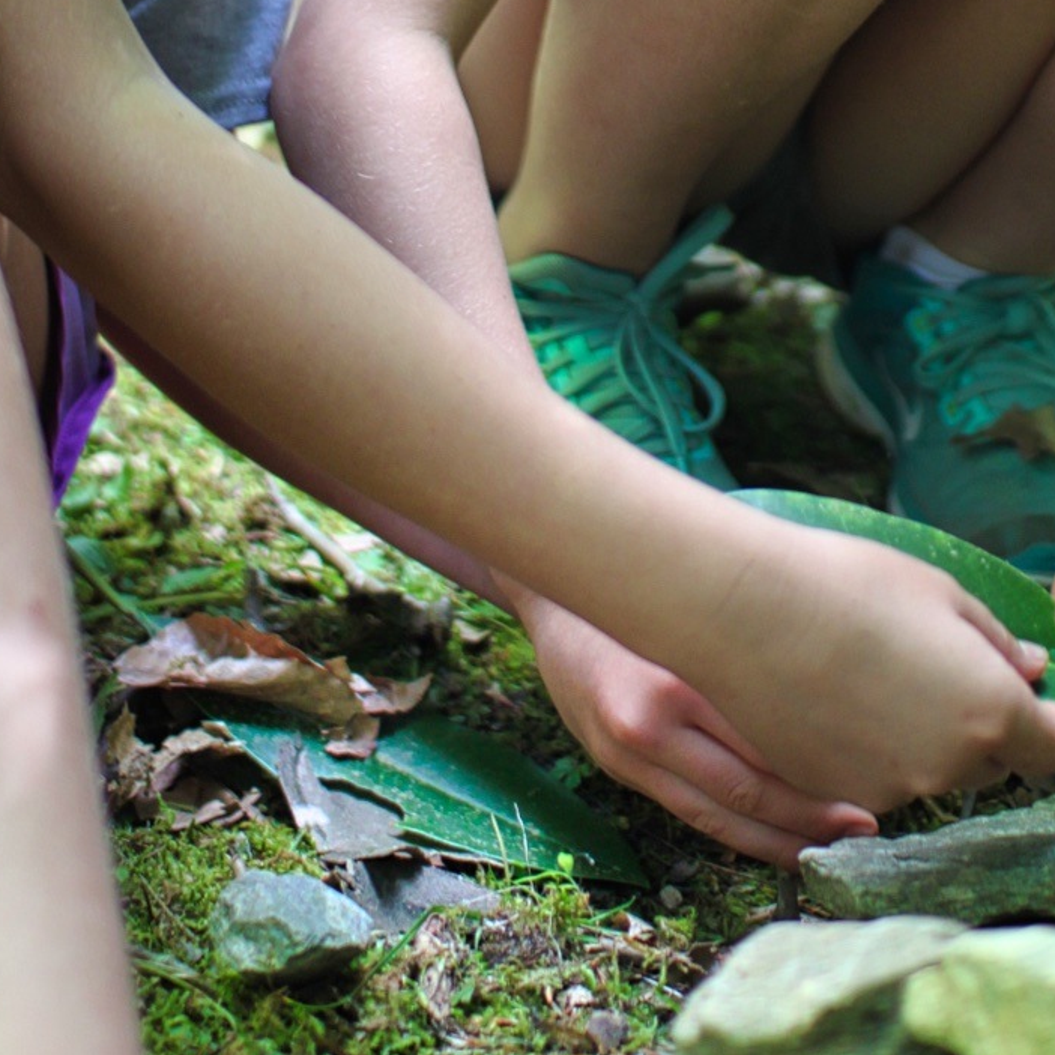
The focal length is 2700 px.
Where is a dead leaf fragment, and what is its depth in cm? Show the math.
Position in the image: (244, 669)
Edges: (128, 649), (368, 687)
Span in the image = sqrt((368 - 128)**2 + (687 - 649)**2) = 243 px
Physical span ~ 9.2 cm
Depth = focal length * physical span / span in the image = 2700 * 9.2 / 243 = 102.2 cm
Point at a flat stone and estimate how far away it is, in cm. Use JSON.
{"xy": [1034, 867], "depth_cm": 90.0}
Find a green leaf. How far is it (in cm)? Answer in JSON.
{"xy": [1004, 598], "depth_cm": 94.0}
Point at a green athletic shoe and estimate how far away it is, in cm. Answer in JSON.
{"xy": [980, 409], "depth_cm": 118.6}
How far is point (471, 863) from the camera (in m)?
0.97
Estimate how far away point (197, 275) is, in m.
0.88
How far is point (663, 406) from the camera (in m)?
1.14
